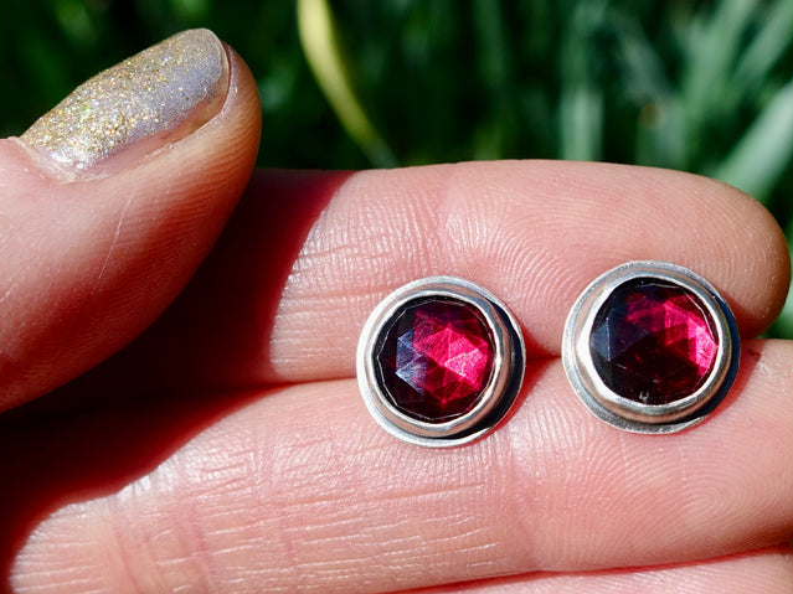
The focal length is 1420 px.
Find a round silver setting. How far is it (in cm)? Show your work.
Position in the image: (633, 406)
Endpoints: (565, 325), (734, 378)
Apparent size = √((734 - 565)² + (378 - 325)²) = 177 px
Real size ≈ 1.3 cm
Distance = focal length × real size / apparent size = 1420 × 1.3 / 177 = 10.4 cm
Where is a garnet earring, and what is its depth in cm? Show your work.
Position in the image: (650, 346)
Endpoints: (565, 324), (737, 372)
Apparent size = √((737 - 565)² + (372 - 324)²) = 179 px
Real size ≈ 1.3 cm
Distance = focal length × real size / apparent size = 1420 × 1.3 / 179 = 10.3 cm
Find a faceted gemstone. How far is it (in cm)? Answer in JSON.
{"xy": [653, 341], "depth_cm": 10.3}
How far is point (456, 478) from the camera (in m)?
0.107
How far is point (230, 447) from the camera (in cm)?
11.0
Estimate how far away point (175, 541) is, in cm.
11.2
